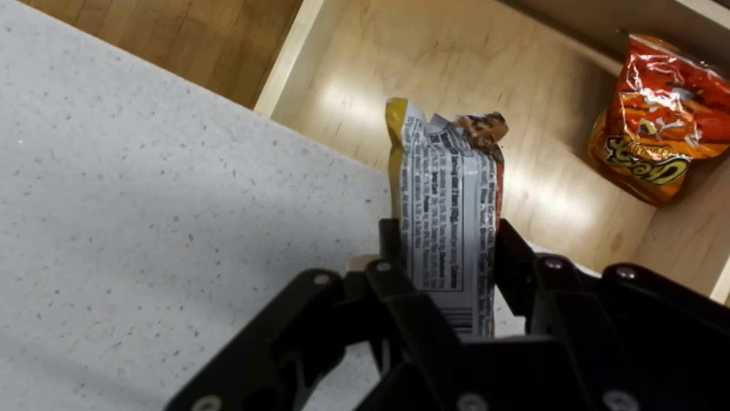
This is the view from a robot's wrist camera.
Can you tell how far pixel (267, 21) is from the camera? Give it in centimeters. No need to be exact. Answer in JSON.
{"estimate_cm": 105}
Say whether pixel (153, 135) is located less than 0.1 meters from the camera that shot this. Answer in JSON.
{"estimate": false}
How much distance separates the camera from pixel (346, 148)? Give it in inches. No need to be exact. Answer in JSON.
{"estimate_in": 15}
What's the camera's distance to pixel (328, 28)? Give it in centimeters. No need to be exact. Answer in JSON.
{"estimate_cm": 34}
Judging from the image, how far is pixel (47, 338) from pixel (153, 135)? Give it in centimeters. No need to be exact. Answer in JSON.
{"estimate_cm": 12}
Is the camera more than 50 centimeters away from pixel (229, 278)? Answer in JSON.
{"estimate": false}
